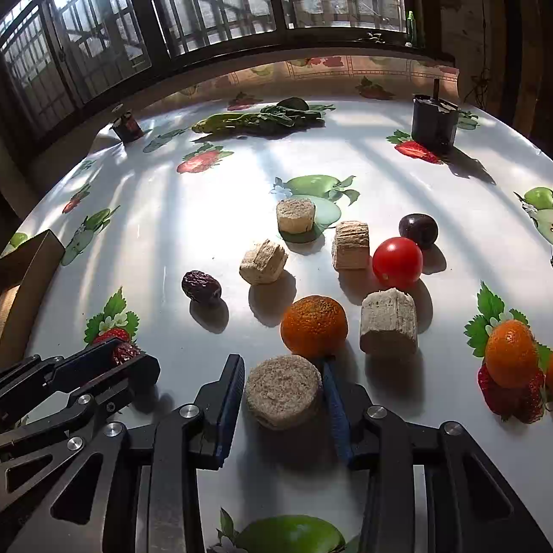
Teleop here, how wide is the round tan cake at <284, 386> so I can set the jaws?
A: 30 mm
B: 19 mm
A: 30 mm
